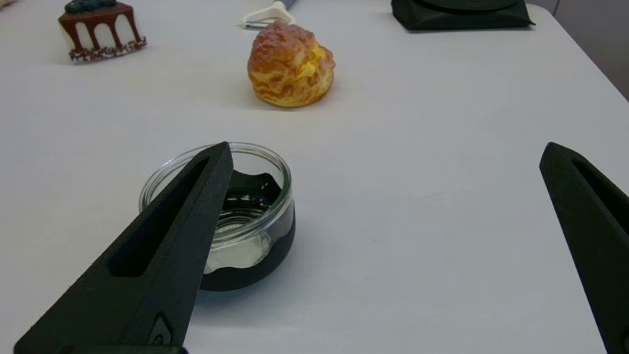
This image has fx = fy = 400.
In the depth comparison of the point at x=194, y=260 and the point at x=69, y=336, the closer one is the point at x=69, y=336.
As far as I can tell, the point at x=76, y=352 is 2.7 in from the camera.
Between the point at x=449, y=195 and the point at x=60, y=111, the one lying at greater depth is the point at x=60, y=111.
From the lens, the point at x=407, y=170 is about 12.9 in away.
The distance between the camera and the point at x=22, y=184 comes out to 13.7 in.
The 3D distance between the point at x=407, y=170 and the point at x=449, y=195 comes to 1.6 in.
